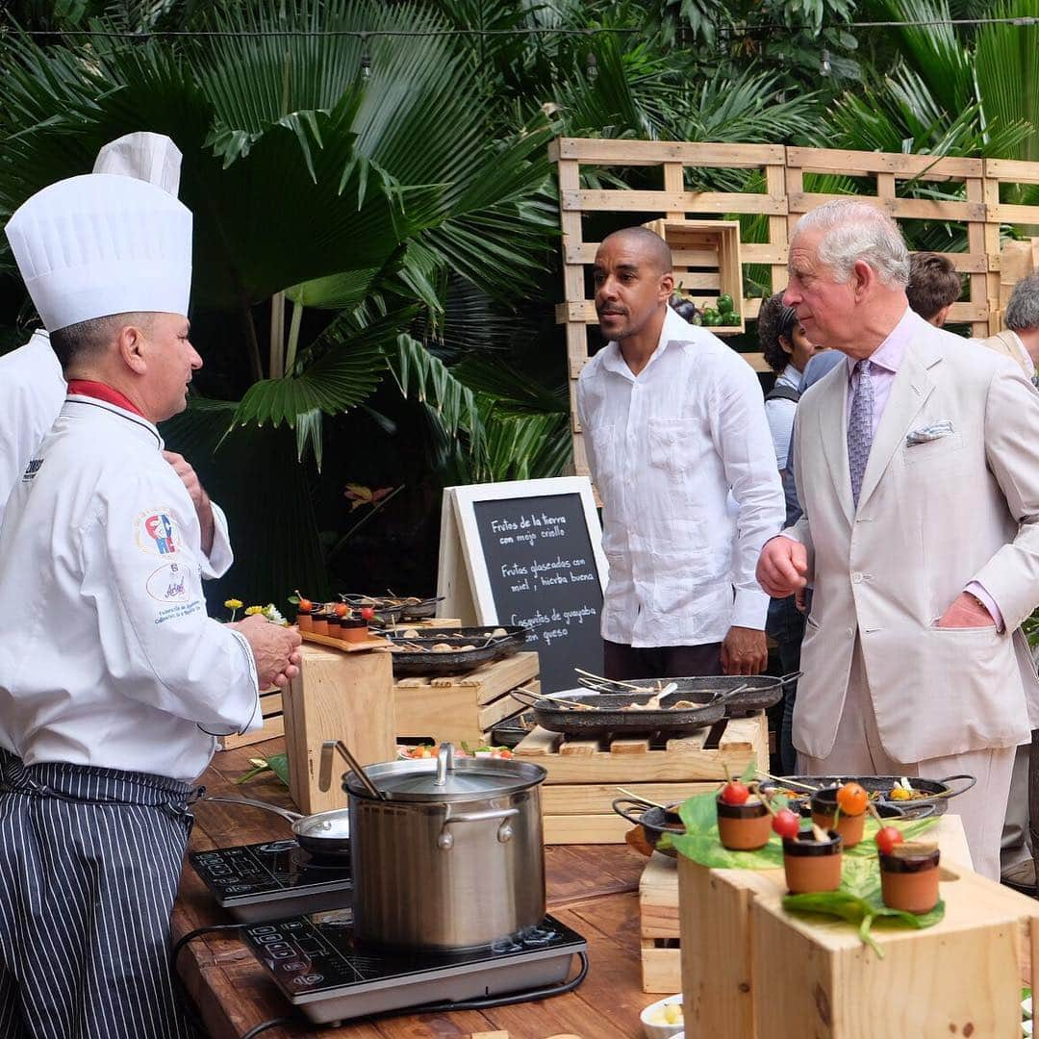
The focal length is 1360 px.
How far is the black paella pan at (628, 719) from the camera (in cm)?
215.2
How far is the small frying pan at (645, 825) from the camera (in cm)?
169.6
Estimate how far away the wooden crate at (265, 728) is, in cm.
307.6
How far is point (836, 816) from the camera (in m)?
1.131
